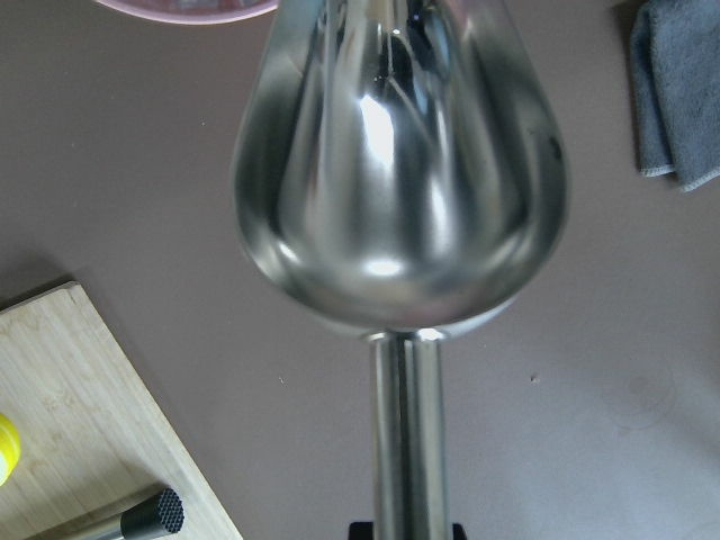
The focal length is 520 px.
The distance from the camera to point (347, 352) is 387 millimetres.
Between point (141, 113) and point (405, 102), the object deeper in the scene is point (141, 113).
In the real scene, point (405, 102) and point (168, 332) are separated by 305 millimetres, point to point.
Along the camera's viewing axis, point (478, 104) is 123 millimetres out.
